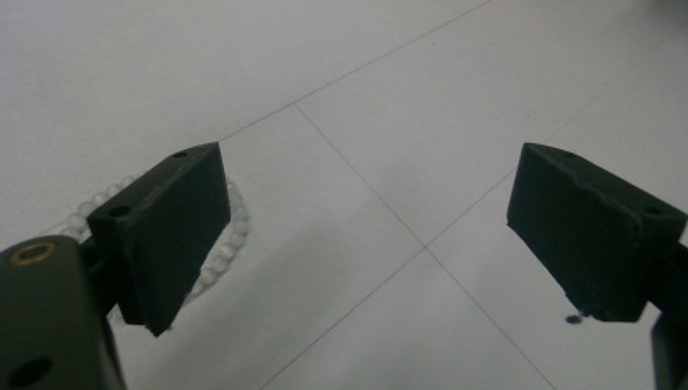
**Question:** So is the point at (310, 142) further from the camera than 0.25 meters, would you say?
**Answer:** No

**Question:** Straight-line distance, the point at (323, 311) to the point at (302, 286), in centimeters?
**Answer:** 1.2 centimeters or so.

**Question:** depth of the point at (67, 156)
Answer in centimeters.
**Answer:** Estimated at 14.6 centimeters.

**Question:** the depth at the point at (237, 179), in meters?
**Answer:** Close to 0.151 meters.

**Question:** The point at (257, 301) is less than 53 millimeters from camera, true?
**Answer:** No

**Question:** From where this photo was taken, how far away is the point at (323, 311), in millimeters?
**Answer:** The camera is 130 millimeters from the point at (323, 311).

